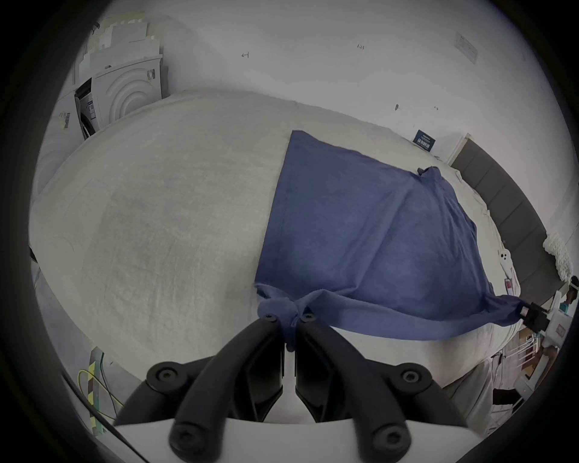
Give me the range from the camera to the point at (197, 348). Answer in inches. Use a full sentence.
The point at (197, 348) appears at a camera distance of 5.0 in.

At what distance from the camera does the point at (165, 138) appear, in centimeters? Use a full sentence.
The z-distance from the camera to the point at (165, 138) is 32.6 cm.

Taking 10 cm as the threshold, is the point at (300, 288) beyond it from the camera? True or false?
true

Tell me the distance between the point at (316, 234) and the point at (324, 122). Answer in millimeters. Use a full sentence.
The real-world distance between the point at (316, 234) and the point at (324, 122) is approximately 541 mm.

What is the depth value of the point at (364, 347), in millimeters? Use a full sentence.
The point at (364, 347) sits 159 mm from the camera.

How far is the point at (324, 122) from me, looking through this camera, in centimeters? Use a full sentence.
The z-distance from the camera to the point at (324, 122) is 55.9 cm.

